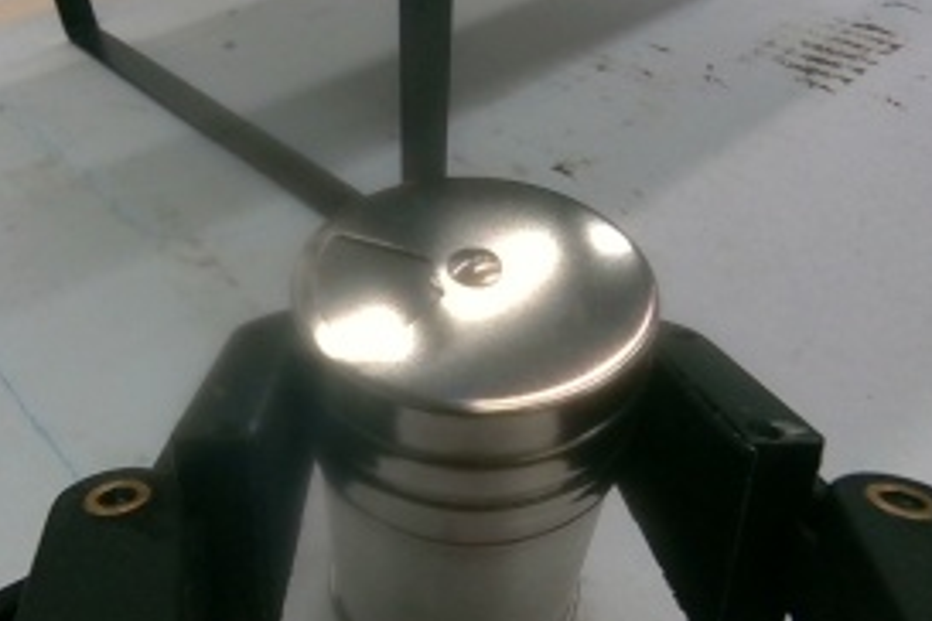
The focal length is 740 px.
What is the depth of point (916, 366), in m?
0.178
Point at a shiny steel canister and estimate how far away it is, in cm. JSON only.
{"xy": [476, 288], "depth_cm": 6.9}
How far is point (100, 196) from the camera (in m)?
0.231
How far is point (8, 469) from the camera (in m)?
0.161
